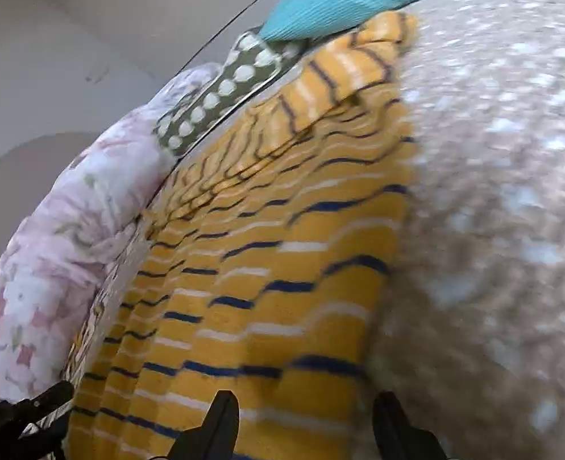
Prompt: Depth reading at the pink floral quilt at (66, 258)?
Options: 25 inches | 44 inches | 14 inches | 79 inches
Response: 25 inches

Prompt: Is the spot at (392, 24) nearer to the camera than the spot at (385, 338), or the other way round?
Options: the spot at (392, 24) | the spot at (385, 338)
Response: the spot at (385, 338)

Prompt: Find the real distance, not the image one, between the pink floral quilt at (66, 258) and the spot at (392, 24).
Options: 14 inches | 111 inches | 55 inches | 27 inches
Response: 27 inches

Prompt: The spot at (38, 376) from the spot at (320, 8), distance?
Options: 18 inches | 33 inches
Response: 33 inches

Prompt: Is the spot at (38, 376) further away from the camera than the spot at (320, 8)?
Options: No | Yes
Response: Yes

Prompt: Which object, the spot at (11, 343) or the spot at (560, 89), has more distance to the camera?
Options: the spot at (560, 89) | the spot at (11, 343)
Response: the spot at (11, 343)

